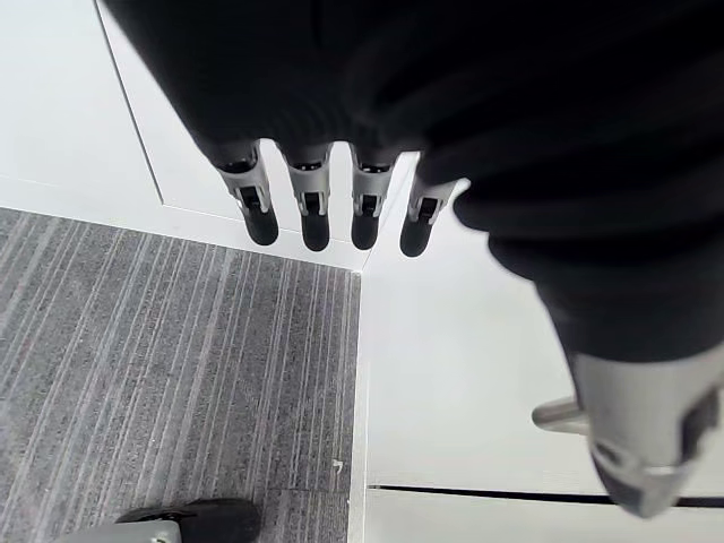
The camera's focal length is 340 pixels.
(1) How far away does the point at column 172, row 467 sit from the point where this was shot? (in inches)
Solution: Approximately 20.6 inches
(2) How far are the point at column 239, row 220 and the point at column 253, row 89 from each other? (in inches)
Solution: Approximately 24.0 inches
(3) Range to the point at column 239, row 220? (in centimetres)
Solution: Approximately 63.1 centimetres
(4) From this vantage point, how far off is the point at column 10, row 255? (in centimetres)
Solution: Approximately 60.4 centimetres
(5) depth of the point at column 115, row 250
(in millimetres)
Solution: Approximately 657 millimetres
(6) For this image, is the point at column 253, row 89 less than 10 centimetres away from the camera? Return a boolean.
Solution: True
